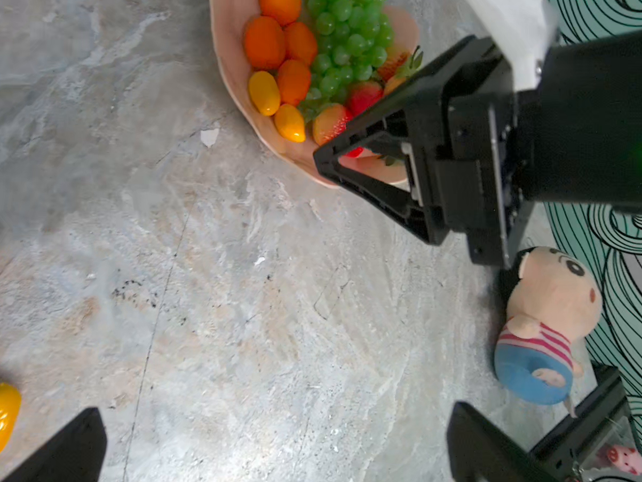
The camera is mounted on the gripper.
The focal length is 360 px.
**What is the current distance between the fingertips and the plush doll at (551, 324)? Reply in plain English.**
Around 44.9 cm to the plush doll at (551, 324).

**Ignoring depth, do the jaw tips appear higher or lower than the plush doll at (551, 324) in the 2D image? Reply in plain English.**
The jaw tips are lower in the 2D image.

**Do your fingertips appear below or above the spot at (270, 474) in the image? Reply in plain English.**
In the image, the fingertips are above the spot at (270, 474).

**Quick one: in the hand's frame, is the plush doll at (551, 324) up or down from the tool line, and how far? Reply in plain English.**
You'd move 20.0 cm down.

